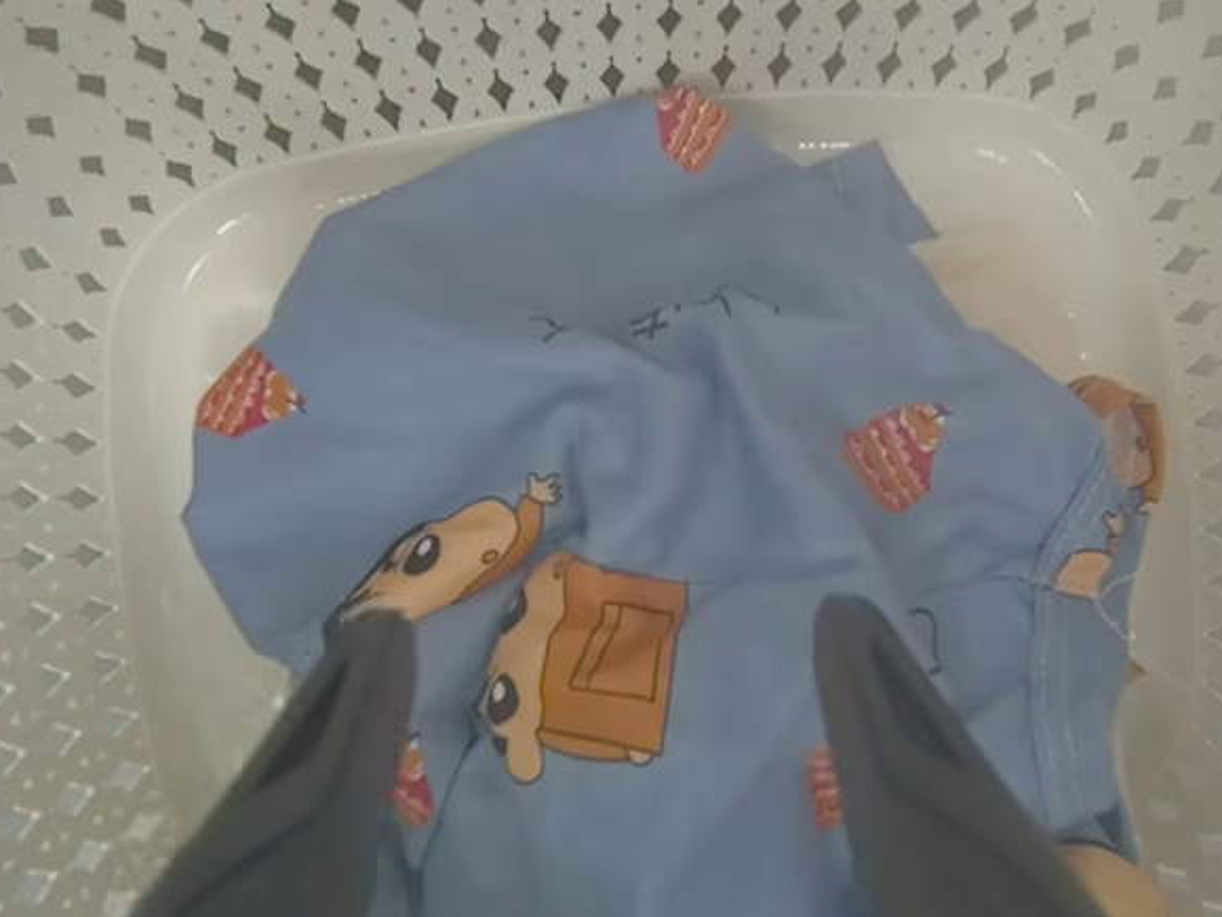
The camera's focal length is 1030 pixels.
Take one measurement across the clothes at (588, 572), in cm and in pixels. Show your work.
Physical size ≈ 18.9 cm
Edge pixels: (222, 601), (1148, 529)
Apparent size = √((1148 - 222)² + (601 - 529)²) = 929 px
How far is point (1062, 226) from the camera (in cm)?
23.3
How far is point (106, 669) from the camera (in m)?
0.219
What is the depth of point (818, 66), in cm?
21.8
